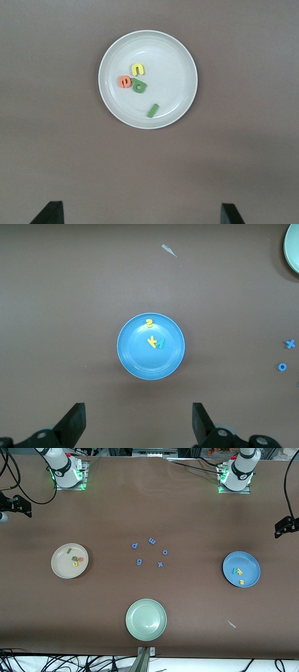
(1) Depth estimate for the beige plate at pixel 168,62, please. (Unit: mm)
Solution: 544 millimetres
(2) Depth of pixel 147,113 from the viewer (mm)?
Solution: 573 millimetres
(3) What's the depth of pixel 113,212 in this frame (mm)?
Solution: 639 millimetres
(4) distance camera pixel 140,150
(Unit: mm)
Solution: 599 millimetres
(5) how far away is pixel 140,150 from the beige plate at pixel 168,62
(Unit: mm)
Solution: 204 millimetres
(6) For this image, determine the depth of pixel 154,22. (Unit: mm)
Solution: 534 millimetres
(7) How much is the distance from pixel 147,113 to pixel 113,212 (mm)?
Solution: 258 millimetres
